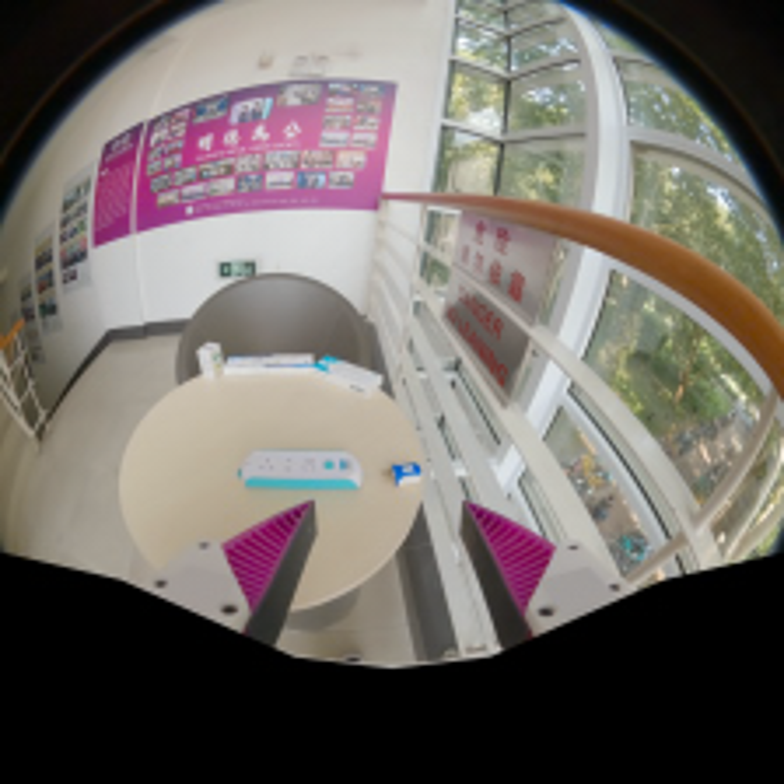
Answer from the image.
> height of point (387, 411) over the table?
Its height is 0cm.
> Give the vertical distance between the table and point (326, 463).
It's 3cm up.
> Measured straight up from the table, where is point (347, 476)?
Its height is 3cm.
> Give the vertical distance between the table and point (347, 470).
Its height is 3cm.
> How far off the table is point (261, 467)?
It's 3cm up.
